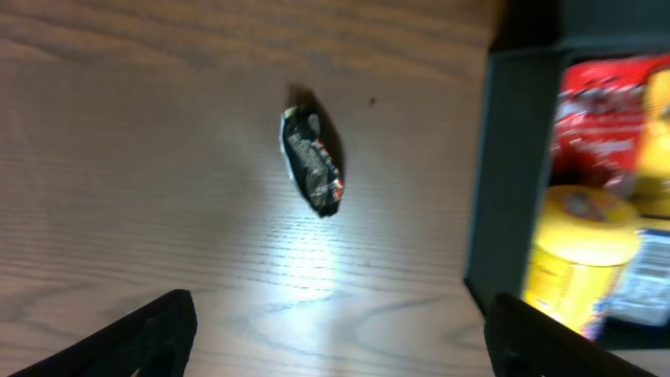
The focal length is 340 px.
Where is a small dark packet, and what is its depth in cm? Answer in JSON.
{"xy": [312, 171], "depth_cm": 23.3}
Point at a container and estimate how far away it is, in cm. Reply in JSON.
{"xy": [587, 239], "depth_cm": 17.2}
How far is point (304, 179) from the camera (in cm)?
23.9
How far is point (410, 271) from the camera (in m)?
0.287
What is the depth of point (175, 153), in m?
0.250
